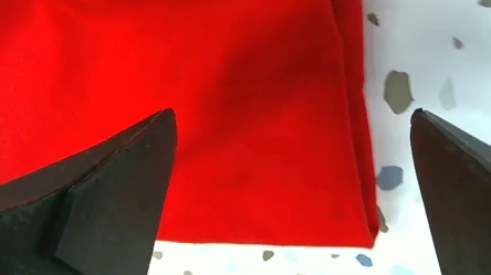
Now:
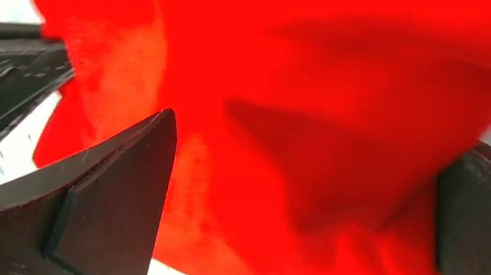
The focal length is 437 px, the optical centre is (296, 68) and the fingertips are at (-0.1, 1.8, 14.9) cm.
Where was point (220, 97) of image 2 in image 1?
[119, 61]
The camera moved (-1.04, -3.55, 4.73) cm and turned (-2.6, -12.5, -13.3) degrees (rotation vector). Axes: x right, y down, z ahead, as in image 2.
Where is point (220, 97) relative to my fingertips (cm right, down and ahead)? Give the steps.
In image 1: (119, 61)
Lens distortion: small
Corrected for the turn = (119, 61) rotated by (2.6, 12.5, 13.3) degrees = (229, 15)
Parallax in y = 15 − 97 = -82 px
Pixels from centre = 15 − 68 = -53 px
Depth = (focal length × move down − pixels from centre × move ahead) ÷ parallax = (437 × (-3.55) − (-53) × 4.73) ÷ (-82) = (-1551.35 − (-250.69)) ÷ (-82) = -1300.66 ÷ (-82) = 15.9 cm
Right of the camera = (x − centre x) × depth ÷ focal length = (220 − 296) × 15.9 ÷ 437 = -2.8 cm
Down from the camera = (y − centre y) × depth ÷ focal length = (97 − 68) × 15.9 ÷ 437 = 1.1 cm
Offset = (right, down, depth) − fingertips = (-2.8, 1.1, 15.9) − (-0.1, 1.8, 14.9) = (-2.7, -0.7, 1.0) cm
Would closing now pinch that exact spot? maybe
